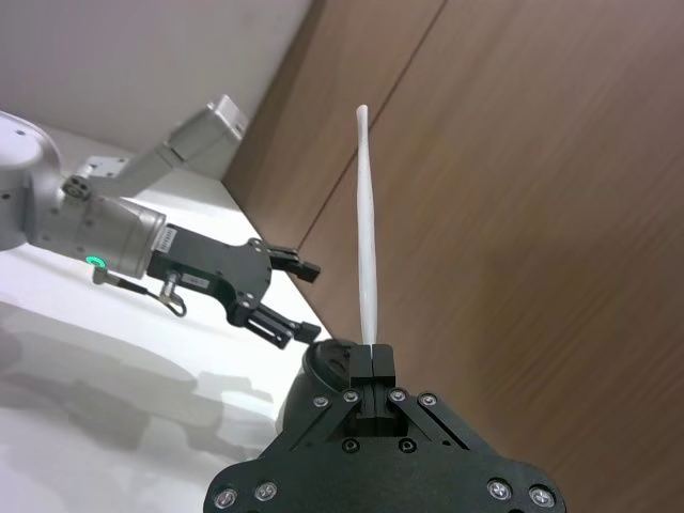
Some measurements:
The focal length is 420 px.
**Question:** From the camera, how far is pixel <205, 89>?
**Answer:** About 85.2 centimetres.

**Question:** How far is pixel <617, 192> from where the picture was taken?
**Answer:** About 42.6 centimetres.

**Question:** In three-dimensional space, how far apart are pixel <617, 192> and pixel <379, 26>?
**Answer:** About 46.7 centimetres.

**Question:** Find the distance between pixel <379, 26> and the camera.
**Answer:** About 69.0 centimetres.

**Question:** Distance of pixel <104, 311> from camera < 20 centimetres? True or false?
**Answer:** False.

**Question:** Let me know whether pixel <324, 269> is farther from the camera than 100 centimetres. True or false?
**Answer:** False.

